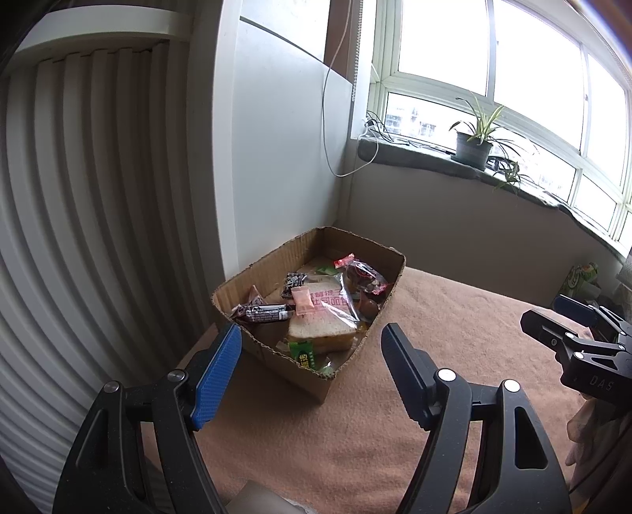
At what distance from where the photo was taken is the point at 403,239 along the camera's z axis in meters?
0.86

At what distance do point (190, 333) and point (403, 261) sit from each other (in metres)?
0.42

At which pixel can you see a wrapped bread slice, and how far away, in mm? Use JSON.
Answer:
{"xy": [322, 320], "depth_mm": 280}

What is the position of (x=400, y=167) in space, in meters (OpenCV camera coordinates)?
(0.300, -0.322, 0.738)

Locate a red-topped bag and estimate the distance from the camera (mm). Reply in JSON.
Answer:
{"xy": [362, 275], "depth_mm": 337}

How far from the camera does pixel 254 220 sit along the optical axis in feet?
1.19

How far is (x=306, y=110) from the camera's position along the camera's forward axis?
0.41 meters

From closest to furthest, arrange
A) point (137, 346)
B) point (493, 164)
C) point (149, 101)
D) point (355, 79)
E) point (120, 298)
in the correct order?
point (149, 101)
point (120, 298)
point (137, 346)
point (355, 79)
point (493, 164)

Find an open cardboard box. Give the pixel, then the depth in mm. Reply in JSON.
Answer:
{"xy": [294, 374], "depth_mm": 214}

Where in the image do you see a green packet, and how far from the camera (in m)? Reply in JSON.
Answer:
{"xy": [304, 354], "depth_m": 0.248}

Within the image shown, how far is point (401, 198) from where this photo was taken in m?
0.79

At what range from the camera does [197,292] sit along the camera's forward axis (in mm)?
358

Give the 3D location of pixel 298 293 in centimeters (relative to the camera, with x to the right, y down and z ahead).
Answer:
(-1.6, 3.8, 30.2)

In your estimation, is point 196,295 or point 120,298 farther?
point 196,295

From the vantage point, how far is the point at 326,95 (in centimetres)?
47.9

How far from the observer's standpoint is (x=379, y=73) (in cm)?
109.7

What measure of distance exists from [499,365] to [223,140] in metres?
0.48

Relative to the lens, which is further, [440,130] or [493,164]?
[440,130]

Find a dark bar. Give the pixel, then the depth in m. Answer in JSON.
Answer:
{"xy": [263, 312], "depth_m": 0.256}

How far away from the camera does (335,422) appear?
20.7 centimetres

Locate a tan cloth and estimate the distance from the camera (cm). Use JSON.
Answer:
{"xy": [435, 316], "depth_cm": 34.6}

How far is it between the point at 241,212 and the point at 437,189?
0.68m

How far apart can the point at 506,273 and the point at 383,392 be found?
87.0 centimetres
